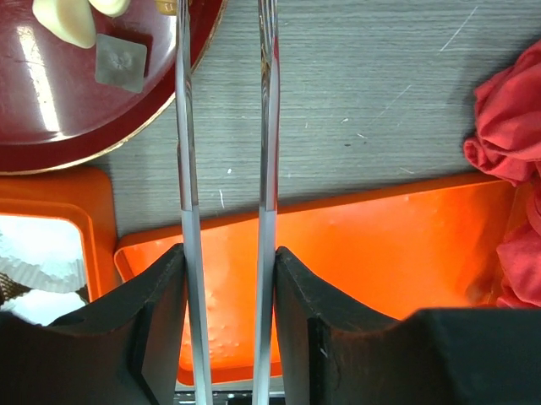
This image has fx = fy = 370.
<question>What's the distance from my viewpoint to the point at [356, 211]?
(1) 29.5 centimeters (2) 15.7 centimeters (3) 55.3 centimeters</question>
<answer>(1) 29.5 centimeters</answer>
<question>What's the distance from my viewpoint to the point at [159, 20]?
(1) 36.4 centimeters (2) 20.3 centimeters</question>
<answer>(2) 20.3 centimeters</answer>
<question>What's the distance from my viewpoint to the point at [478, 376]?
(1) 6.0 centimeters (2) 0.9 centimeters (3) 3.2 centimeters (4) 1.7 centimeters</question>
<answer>(3) 3.2 centimeters</answer>
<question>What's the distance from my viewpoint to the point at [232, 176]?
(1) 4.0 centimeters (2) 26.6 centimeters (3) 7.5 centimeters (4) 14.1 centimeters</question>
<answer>(2) 26.6 centimeters</answer>
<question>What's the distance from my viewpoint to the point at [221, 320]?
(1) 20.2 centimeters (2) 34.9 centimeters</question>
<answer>(2) 34.9 centimeters</answer>
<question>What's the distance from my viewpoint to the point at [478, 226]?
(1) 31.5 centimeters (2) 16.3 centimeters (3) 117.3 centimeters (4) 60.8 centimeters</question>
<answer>(1) 31.5 centimeters</answer>
